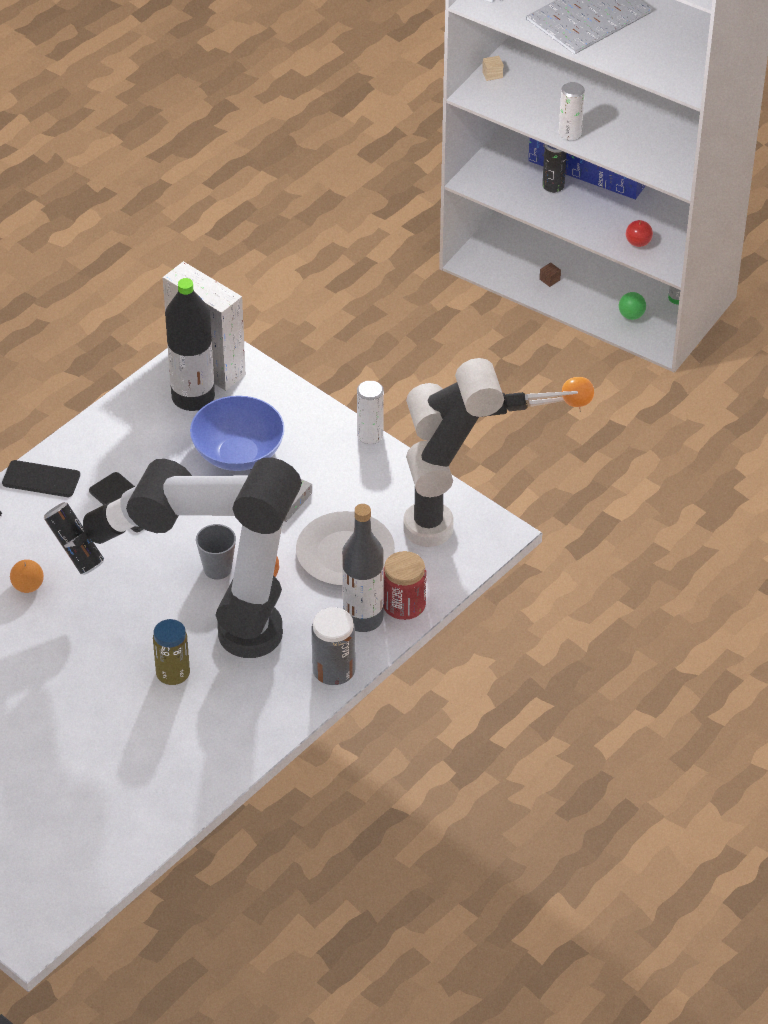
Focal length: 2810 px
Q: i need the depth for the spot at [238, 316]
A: Looks like 18.4 ft.
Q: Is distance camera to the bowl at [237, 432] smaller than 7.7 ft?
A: No.
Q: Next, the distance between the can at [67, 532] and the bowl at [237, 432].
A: Close to 1.7 ft.
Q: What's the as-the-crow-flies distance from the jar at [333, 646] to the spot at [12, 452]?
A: About 5.4 ft, straight-line.
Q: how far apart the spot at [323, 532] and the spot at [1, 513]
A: My estimate is 2.1 ft.
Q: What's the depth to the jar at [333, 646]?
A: It's 16.7 ft away.
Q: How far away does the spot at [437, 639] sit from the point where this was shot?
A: I'd estimate 20.1 ft.
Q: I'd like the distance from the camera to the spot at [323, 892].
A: 18.6 ft, roughly.
